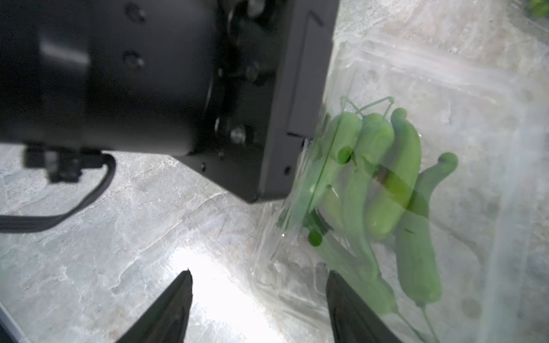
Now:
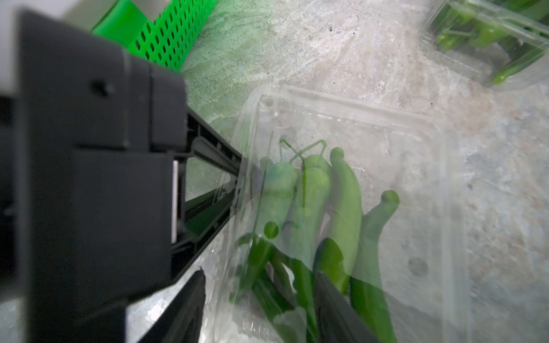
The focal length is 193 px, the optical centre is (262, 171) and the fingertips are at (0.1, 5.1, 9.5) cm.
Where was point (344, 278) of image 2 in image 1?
[393, 222]
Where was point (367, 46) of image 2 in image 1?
[445, 8]
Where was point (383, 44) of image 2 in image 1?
[463, 6]
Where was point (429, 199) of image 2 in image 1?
[485, 172]
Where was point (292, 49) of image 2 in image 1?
[360, 7]
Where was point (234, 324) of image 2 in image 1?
[278, 251]
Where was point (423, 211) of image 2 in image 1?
[475, 183]
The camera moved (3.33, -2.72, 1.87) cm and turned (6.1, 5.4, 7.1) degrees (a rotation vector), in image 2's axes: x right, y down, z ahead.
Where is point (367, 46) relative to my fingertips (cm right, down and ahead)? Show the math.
Same point in image 1: (445, 8)
Lens distortion: small, but non-square pixels can throw off triangulation
Depth ≈ 22.2 cm
Right of the camera ≈ 12.2 cm
Down from the camera ≈ -13.4 cm
From the fingertips = (right, down, depth) − fingertips = (12.2, -13.4, 22.2) − (0.1, 5.1, 9.5) = (12.1, -18.5, 12.7) cm
Between the fingers? no
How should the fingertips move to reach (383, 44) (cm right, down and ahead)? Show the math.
Same point in image 1: (463, 6)
Lens distortion: small, but non-square pixels can throw off triangulation
Depth ≈ 22.4 cm
Right of the camera ≈ 14.1 cm
Down from the camera ≈ -13.8 cm
From the fingertips = (right, down, depth) − fingertips = (14.1, -13.8, 22.4) − (0.1, 5.1, 9.5) = (14.0, -18.9, 12.9) cm
Between the fingers? no
